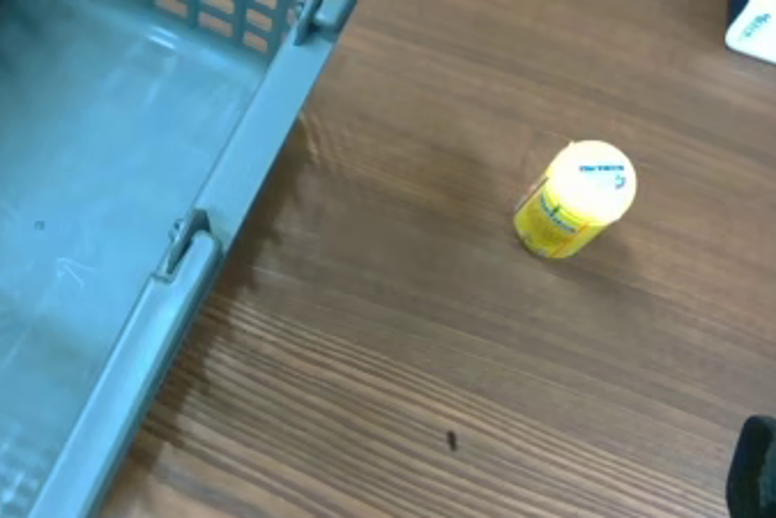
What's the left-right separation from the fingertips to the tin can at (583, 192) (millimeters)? Right 145 mm
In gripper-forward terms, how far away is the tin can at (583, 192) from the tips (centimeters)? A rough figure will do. 36 cm
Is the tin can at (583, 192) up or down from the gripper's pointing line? Down
